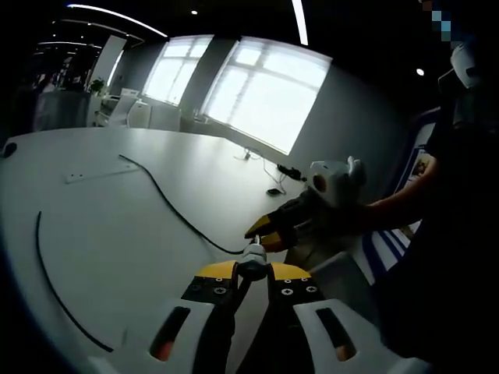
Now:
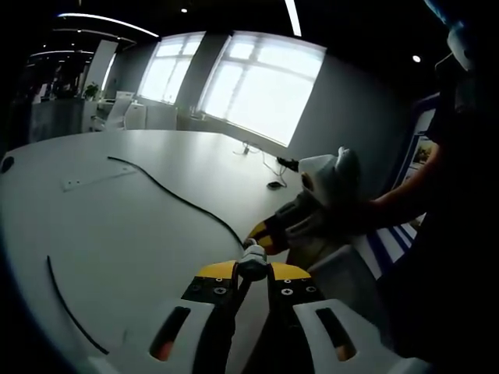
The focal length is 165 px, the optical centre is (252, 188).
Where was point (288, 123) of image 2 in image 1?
[289, 131]
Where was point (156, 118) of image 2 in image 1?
[160, 118]
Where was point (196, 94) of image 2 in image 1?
[200, 97]
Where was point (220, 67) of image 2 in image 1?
[226, 71]
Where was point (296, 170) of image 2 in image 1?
[296, 178]
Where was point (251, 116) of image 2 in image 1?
[254, 122]
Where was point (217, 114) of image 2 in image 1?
[221, 119]
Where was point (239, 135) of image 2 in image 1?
[241, 141]
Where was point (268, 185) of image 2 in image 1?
[267, 191]
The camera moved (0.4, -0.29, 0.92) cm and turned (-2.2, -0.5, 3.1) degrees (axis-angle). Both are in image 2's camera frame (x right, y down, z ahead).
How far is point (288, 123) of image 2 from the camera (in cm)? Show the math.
Same point in image 1: (289, 131)
Lens distortion: too large to triangulate
Estimated depth ≈ 224.0 cm
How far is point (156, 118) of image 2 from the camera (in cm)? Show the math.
Same point in image 1: (160, 118)
Lens distortion: too large to triangulate
Estimated depth ≈ 149.9 cm
